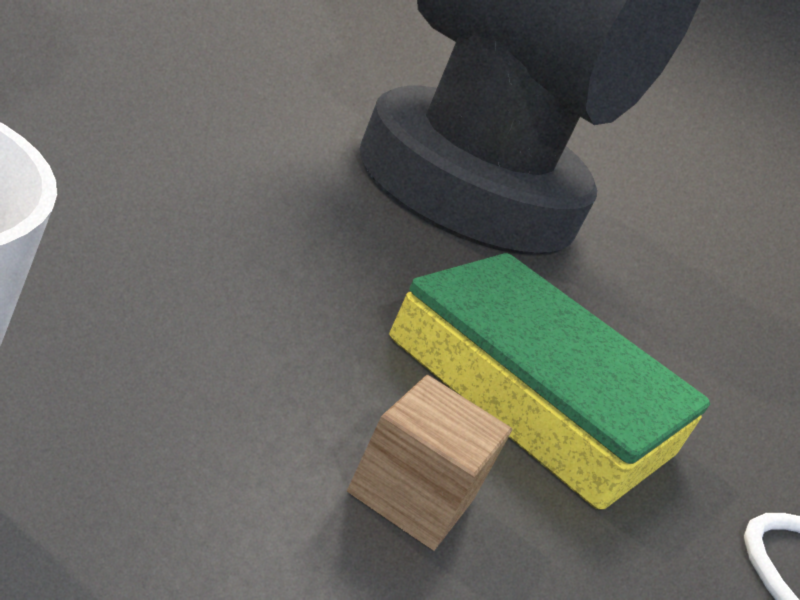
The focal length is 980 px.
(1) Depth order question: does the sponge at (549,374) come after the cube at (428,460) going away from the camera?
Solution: Yes.
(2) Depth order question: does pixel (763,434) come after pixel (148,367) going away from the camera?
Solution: Yes.
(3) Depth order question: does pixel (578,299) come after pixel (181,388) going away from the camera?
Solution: Yes.
